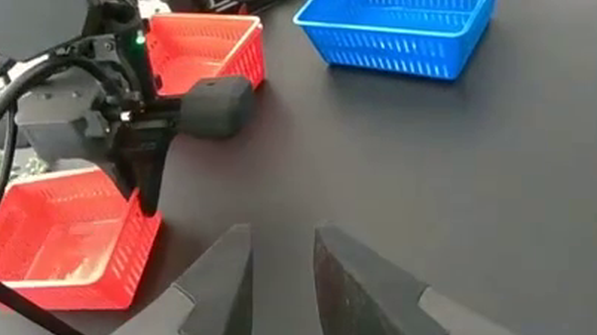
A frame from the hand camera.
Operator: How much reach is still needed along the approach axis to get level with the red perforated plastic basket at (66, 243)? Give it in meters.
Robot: about 0.291 m
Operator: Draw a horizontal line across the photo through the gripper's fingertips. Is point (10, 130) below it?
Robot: no
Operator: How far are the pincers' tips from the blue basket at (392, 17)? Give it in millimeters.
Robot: about 421 mm
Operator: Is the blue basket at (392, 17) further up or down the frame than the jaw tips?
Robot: up
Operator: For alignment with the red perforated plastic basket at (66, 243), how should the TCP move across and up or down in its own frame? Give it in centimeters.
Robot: 17.1 cm to the left, then 16.6 cm down
